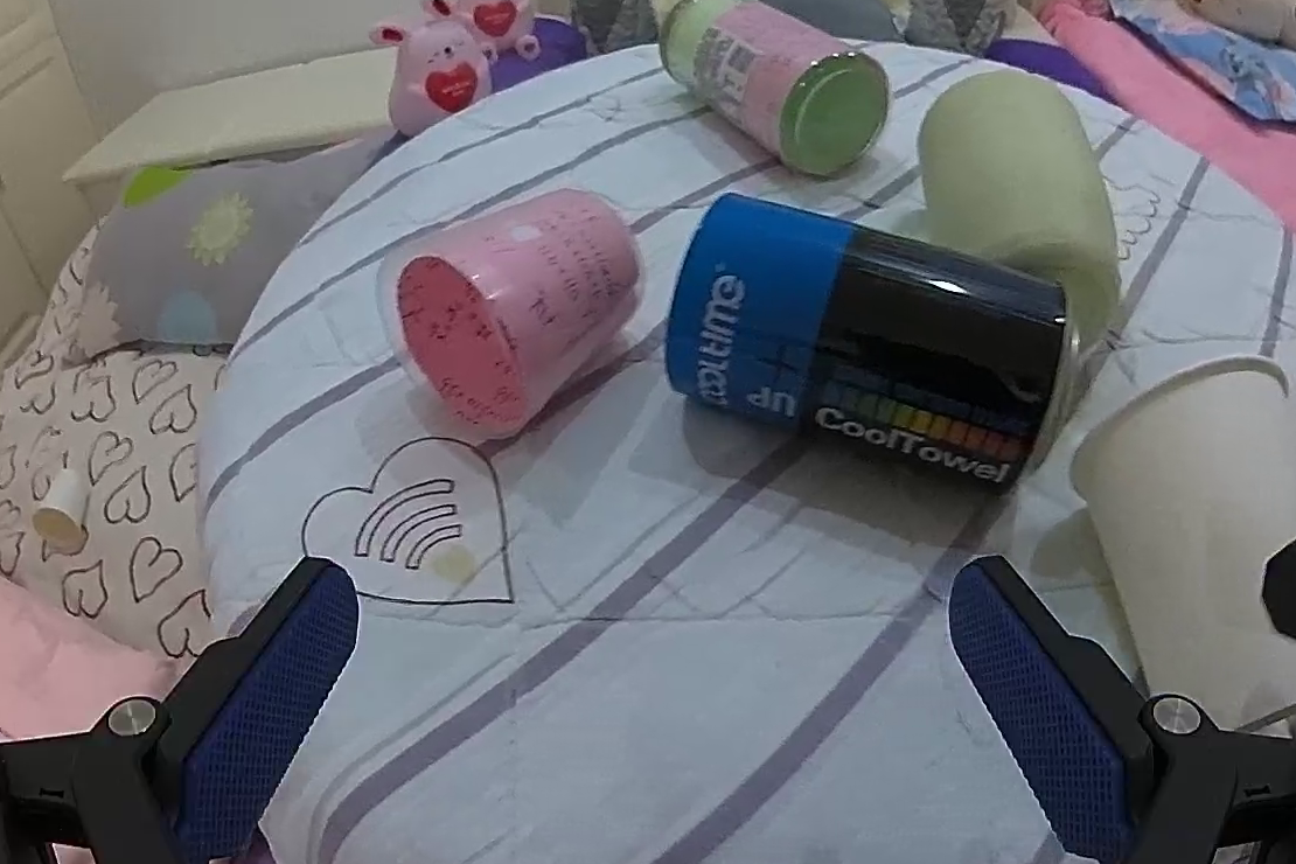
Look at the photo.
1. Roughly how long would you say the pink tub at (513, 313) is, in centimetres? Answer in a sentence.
Along its longest axis, the pink tub at (513, 313) measures 8.1 cm.
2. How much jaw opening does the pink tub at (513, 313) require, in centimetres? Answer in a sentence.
The real width of the pink tub at (513, 313) is roughly 5.7 cm.
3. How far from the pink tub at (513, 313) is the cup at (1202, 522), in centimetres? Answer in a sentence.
From the cup at (1202, 522) to the pink tub at (513, 313) it is 18.1 cm.
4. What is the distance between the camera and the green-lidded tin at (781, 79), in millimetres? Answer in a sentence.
The camera sees the green-lidded tin at (781, 79) at a depth of 299 mm.
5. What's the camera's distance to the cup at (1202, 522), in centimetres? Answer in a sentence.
Seen from the camera, the cup at (1202, 522) lies at a depth of 12.7 cm.
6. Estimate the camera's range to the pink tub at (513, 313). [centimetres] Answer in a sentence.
The pink tub at (513, 313) is at a depth of 18.7 cm.
